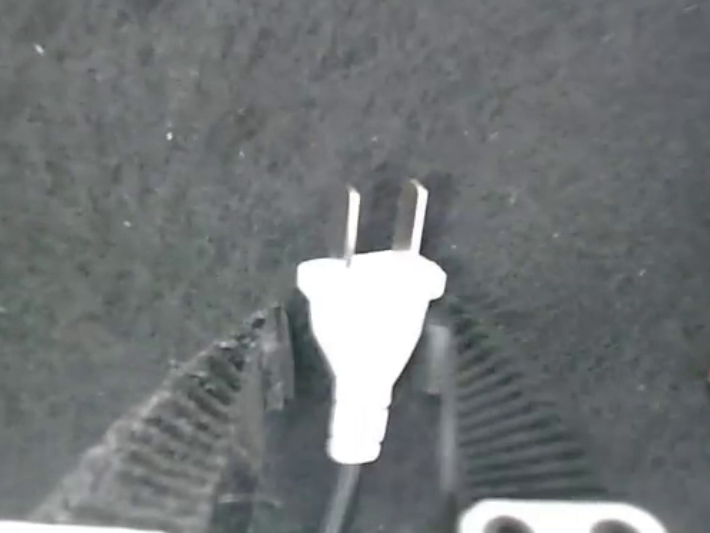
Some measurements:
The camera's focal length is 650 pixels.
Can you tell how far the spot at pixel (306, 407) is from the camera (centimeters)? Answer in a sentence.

The spot at pixel (306, 407) appears at a camera distance of 12.5 centimeters.

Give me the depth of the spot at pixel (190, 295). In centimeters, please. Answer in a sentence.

The distance between the lens and the spot at pixel (190, 295) is 11.9 centimeters.

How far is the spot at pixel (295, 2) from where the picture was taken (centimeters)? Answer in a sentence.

The z-distance from the camera to the spot at pixel (295, 2) is 10.9 centimeters.

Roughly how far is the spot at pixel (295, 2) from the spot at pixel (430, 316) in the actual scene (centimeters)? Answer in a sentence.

The Euclidean distance from the spot at pixel (295, 2) to the spot at pixel (430, 316) measures 6.0 centimeters.

